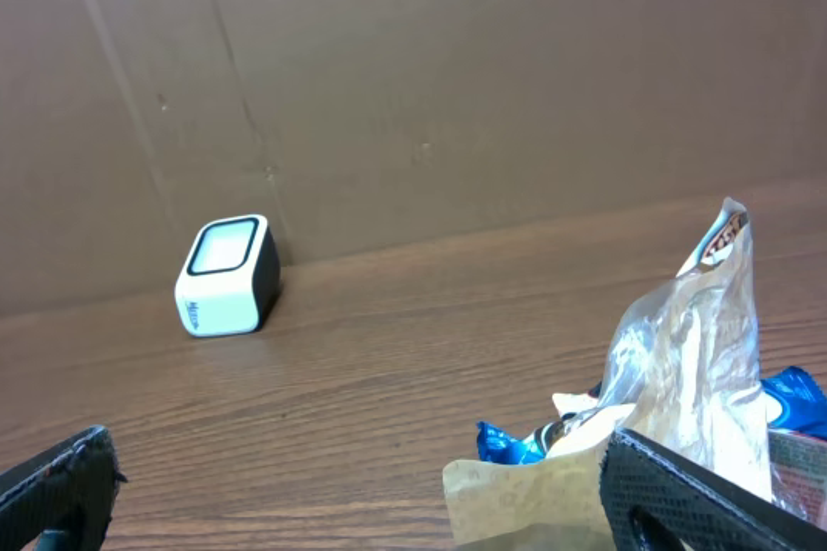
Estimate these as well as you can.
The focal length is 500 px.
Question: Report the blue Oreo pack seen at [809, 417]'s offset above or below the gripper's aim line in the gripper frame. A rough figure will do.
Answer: Down by 0.10 m

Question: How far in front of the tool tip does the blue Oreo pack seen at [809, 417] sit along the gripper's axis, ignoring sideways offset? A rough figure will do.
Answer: 0.13 m

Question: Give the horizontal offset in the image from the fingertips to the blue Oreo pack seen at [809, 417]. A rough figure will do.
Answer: Right by 0.23 m

